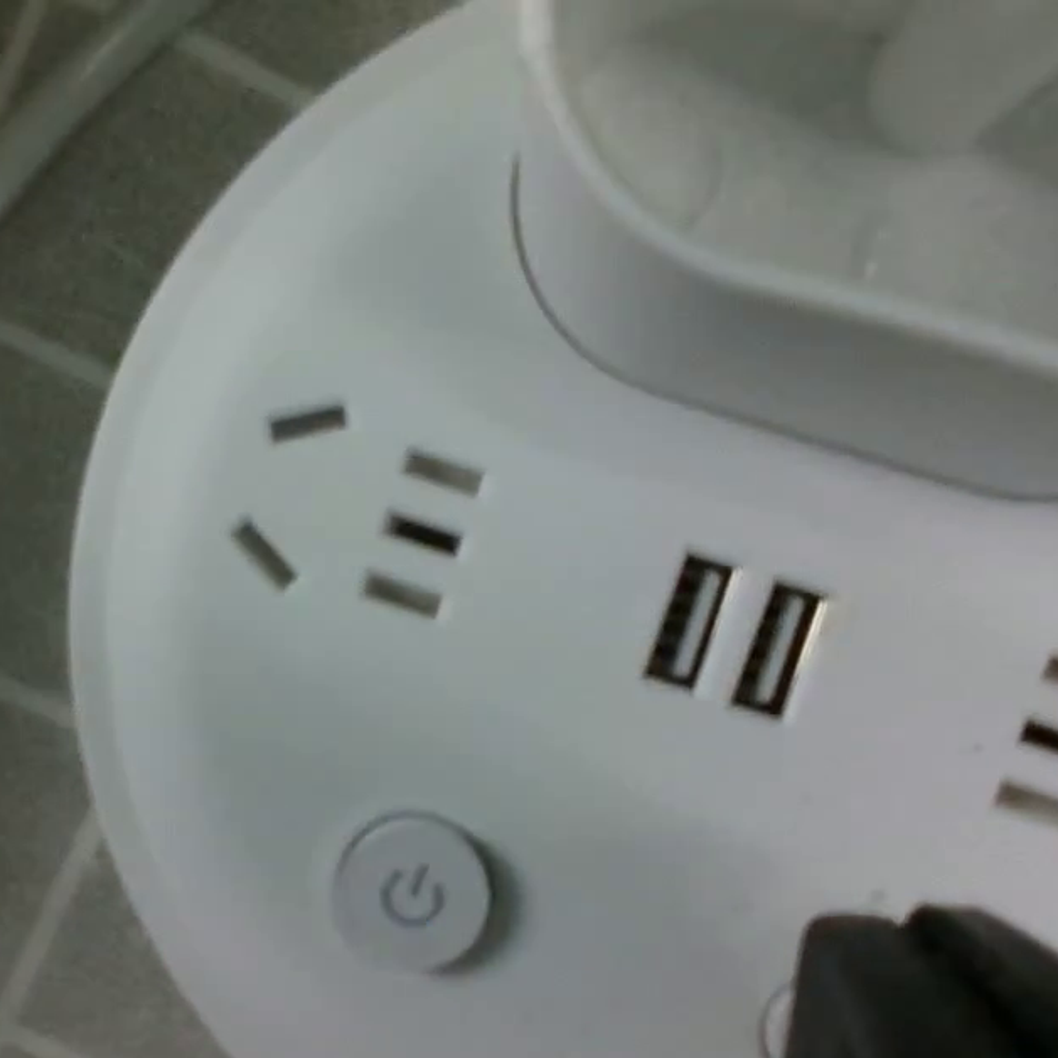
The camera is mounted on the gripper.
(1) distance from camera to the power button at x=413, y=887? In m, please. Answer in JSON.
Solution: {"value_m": 0.15}
